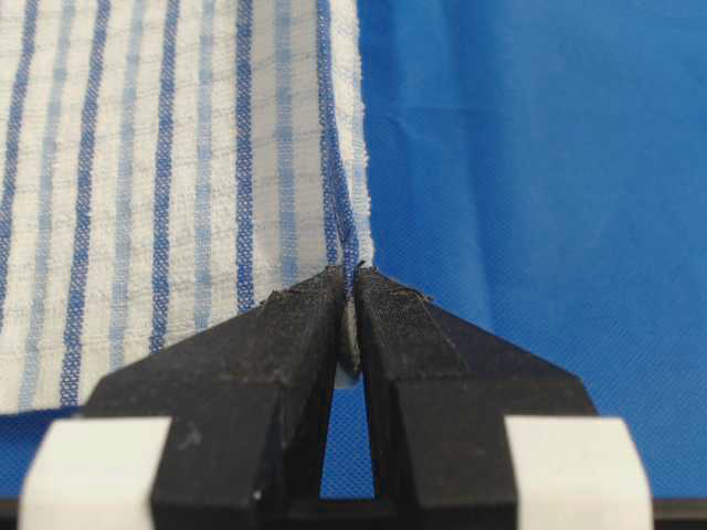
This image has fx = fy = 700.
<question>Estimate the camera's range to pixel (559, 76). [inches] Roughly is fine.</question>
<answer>Roughly 9 inches from the viewpoint.</answer>
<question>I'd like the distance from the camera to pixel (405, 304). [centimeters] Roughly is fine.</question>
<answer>Roughly 12 centimeters.</answer>
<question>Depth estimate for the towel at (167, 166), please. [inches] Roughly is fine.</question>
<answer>Approximately 8 inches.</answer>
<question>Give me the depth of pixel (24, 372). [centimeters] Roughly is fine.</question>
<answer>About 18 centimeters from the camera.</answer>
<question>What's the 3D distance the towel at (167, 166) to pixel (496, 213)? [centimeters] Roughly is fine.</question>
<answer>9 centimeters</answer>
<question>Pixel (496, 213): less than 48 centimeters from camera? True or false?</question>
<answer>true</answer>
